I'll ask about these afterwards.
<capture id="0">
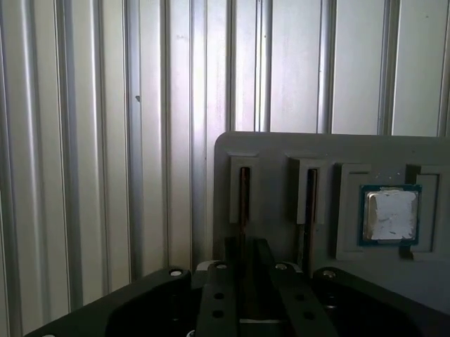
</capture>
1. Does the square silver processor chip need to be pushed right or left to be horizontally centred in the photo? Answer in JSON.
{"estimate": "left"}
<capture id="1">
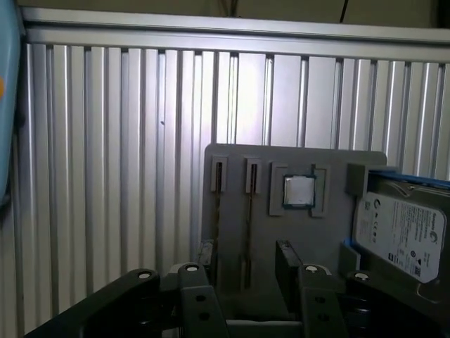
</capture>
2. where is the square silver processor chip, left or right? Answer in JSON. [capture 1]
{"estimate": "right"}
